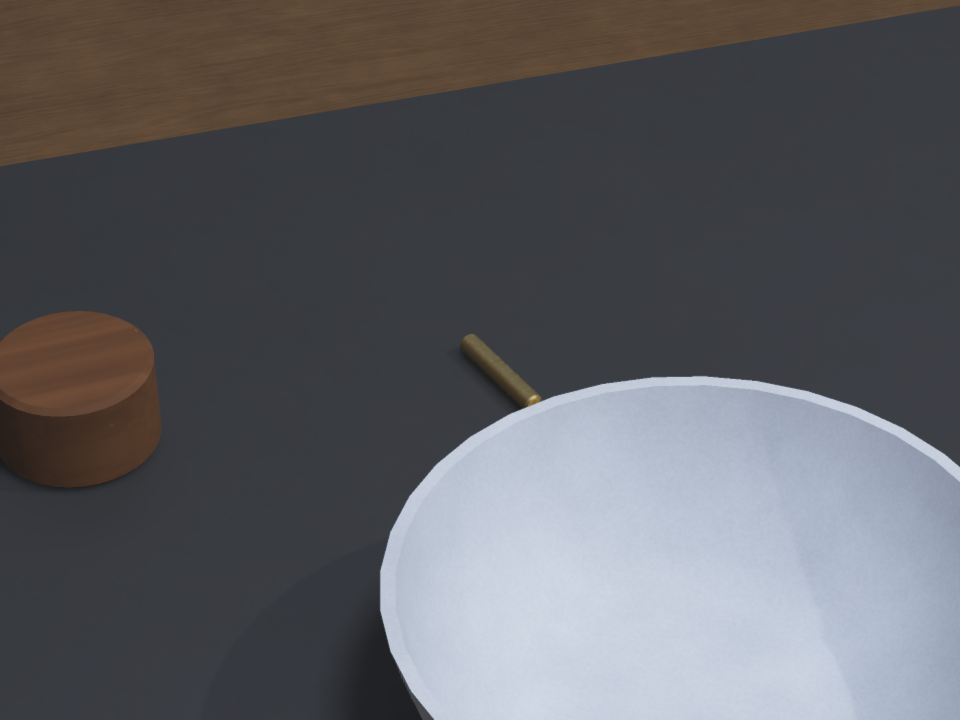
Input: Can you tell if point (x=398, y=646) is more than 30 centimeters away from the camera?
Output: yes
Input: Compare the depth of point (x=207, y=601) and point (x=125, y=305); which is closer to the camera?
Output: point (x=207, y=601)
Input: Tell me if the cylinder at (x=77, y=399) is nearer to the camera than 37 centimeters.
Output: no
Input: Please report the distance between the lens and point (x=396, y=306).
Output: 62.3 centimeters
